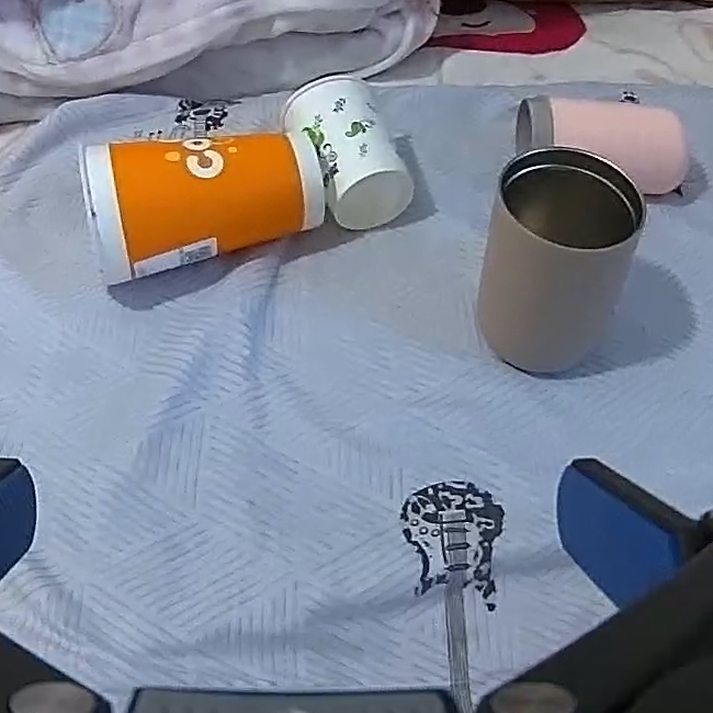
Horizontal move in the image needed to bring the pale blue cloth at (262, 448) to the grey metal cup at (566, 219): right.
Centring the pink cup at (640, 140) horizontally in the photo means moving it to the left.
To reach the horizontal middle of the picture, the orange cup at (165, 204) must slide right.
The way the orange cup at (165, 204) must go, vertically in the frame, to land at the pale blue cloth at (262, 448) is down.
